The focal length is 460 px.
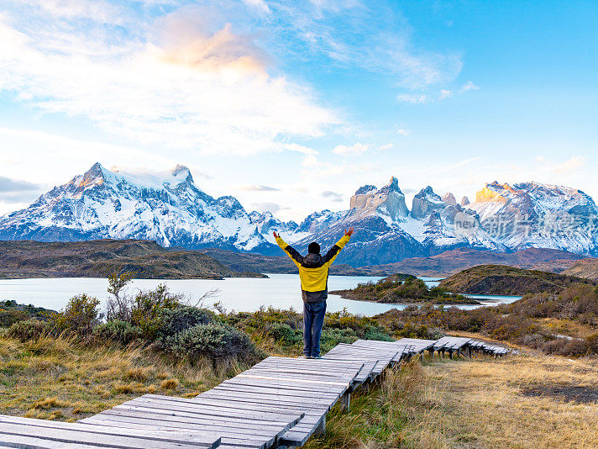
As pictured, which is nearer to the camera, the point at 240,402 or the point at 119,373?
the point at 240,402

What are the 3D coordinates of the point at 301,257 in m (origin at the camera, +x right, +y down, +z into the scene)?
(0.04, 0.65, 8.97)

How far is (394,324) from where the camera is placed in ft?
89.5

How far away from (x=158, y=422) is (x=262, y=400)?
1.56 metres

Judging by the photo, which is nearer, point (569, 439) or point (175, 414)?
point (175, 414)

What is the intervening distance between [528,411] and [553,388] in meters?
3.21

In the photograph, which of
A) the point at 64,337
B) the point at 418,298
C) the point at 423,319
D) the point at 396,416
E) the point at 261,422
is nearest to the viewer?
the point at 261,422

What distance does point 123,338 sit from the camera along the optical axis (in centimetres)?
1094

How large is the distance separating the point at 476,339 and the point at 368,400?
2189 centimetres

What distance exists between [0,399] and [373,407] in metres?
5.79

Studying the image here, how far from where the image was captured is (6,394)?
7.17 meters

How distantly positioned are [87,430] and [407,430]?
4346 mm

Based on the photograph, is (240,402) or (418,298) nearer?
(240,402)

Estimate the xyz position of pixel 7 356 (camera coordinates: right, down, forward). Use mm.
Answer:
(-5705, 2576, 9101)

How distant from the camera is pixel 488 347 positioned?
1958 cm

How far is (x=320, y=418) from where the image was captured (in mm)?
5274

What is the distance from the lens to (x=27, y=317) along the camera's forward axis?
2098 cm

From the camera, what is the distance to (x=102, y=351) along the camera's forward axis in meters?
10.3

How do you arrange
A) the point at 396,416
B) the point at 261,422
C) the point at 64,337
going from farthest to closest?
the point at 64,337 > the point at 396,416 > the point at 261,422

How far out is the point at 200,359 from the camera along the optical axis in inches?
396

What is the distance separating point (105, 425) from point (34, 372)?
5112 millimetres

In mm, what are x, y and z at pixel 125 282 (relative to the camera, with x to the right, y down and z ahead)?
(-4840, 1615, 12960)

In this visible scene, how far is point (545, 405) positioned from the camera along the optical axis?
8.74 metres
